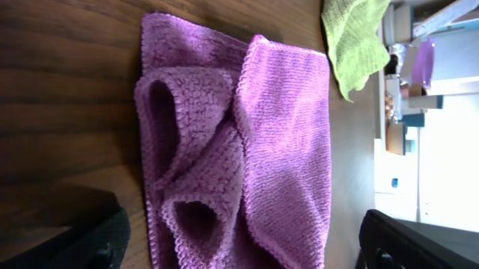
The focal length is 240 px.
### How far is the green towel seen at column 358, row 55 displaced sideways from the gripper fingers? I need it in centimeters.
19.0 cm to the right.

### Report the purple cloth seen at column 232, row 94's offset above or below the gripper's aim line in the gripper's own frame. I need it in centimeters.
3.8 cm up.

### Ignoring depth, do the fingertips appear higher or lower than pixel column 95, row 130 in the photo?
Lower.

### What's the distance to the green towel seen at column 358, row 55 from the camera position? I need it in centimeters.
39.5 cm.

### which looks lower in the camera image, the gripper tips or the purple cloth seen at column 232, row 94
The gripper tips.

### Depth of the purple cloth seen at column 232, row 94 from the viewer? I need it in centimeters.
11.6 cm.

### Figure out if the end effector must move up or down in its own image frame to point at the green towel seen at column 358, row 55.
Up.

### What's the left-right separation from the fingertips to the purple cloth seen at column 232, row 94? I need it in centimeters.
0.4 cm to the left.

